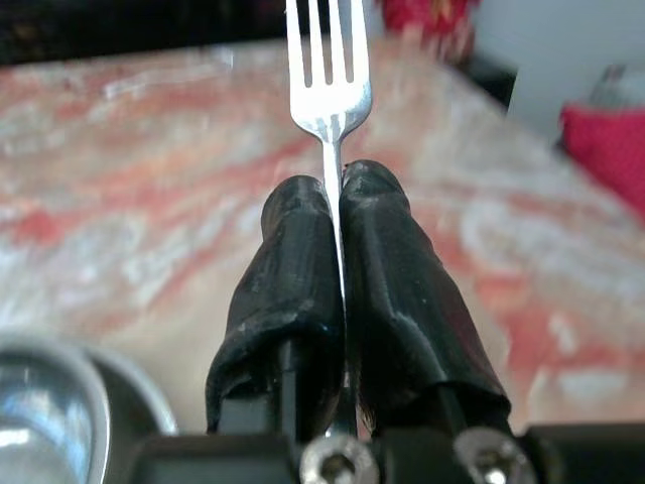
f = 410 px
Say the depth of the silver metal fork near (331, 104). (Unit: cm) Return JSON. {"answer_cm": 11.2}
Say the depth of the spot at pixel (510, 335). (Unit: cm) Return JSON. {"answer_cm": 22.4}
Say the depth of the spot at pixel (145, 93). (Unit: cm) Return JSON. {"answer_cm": 56.7}
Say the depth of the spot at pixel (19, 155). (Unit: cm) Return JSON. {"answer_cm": 43.6}
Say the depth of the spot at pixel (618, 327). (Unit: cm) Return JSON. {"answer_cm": 22.4}
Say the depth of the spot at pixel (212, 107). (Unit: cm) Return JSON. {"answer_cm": 50.6}
